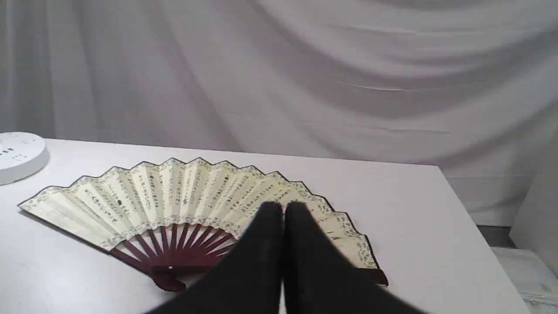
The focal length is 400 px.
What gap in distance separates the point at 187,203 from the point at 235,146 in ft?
3.085

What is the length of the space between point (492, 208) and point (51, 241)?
1666mm

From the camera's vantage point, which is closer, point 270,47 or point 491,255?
point 491,255

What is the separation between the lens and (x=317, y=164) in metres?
0.841

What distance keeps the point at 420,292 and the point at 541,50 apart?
1.200 metres

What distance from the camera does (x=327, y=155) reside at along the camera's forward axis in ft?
5.351

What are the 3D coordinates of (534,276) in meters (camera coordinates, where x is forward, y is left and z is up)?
(1.412, -0.896, -0.511)

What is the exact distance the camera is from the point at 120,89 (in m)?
1.541

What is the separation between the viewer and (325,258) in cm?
8.1

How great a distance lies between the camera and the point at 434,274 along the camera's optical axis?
0.594 meters

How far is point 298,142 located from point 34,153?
1.007 metres

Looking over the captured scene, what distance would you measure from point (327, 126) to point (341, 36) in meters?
0.358

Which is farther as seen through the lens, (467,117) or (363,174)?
(467,117)

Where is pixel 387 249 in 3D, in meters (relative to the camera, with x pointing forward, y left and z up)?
(0.632, -0.168, -0.185)

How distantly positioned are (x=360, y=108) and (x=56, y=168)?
42.16 inches

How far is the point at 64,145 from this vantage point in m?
0.842

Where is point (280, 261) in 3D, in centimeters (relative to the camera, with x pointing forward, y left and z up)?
(9.5, 0.1, -3.1)

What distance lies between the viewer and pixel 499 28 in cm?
136.1

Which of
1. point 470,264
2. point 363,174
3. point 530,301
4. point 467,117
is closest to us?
point 470,264

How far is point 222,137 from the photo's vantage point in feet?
5.288

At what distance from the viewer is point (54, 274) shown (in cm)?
54.7

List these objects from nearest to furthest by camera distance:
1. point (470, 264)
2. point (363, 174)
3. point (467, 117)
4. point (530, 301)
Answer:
point (470, 264) < point (363, 174) < point (530, 301) < point (467, 117)

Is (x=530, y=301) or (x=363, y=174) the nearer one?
(x=363, y=174)
